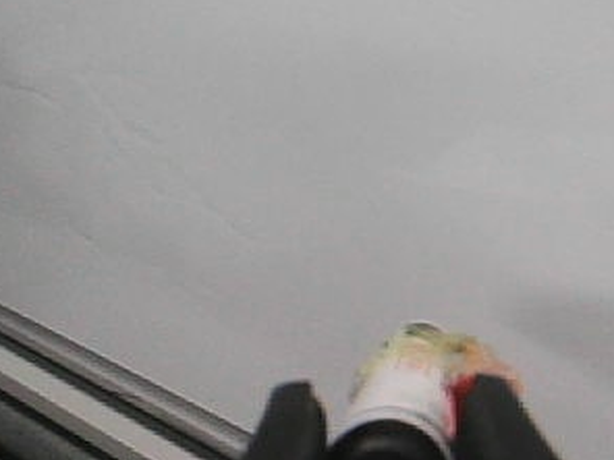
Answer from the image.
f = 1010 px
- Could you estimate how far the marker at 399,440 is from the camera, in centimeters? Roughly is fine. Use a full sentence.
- Along the camera's viewing axis, the marker at 399,440 is 10 centimeters out.
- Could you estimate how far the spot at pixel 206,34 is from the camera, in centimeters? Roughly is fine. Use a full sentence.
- Along the camera's viewing axis, the spot at pixel 206,34 is 32 centimeters out.
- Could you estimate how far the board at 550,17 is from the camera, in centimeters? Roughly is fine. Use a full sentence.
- Along the camera's viewing axis, the board at 550,17 is 23 centimeters out.
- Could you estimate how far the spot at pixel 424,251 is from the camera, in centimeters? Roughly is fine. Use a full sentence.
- Along the camera's viewing axis, the spot at pixel 424,251 is 30 centimeters out.
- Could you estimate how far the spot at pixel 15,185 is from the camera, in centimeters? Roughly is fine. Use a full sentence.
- Along the camera's viewing axis, the spot at pixel 15,185 is 47 centimeters out.
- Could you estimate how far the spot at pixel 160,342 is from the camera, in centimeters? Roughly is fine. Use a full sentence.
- Along the camera's viewing axis, the spot at pixel 160,342 is 45 centimeters out.
